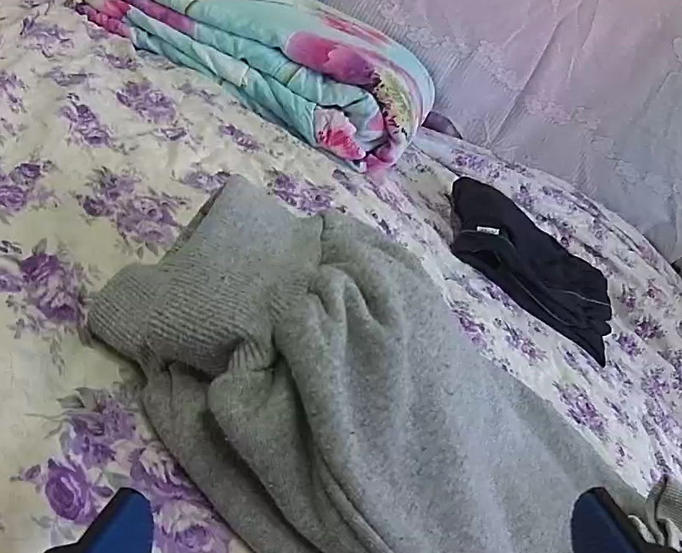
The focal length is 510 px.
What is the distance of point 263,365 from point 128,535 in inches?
2.75

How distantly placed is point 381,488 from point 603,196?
907 mm

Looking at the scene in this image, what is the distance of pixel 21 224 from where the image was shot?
0.191 m

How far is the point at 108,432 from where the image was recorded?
5.62 inches

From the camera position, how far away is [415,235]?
0.507 metres

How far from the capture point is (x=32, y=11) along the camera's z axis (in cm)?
40.8

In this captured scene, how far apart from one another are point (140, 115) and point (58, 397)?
0.277m

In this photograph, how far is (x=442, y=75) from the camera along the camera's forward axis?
862mm

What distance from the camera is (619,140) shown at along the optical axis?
0.835m

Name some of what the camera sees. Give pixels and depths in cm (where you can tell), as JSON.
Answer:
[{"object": "lavender lace-covered backrest", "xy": [619, 12]}, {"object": "folded dark navy garment", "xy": [535, 270], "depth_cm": 60.3}]

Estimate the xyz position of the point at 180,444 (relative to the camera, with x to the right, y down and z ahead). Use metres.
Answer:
(-0.050, 0.050, 0.146)

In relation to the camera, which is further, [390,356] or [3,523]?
[390,356]

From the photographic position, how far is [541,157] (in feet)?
2.916

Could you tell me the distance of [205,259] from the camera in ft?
0.529

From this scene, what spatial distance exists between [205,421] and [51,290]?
3.34 inches

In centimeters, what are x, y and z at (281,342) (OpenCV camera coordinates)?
(-1.7, 1.9, 14.6)

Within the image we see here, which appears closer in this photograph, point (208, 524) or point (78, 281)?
point (208, 524)

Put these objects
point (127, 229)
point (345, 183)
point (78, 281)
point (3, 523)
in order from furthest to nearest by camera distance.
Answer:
point (345, 183) > point (127, 229) > point (78, 281) > point (3, 523)
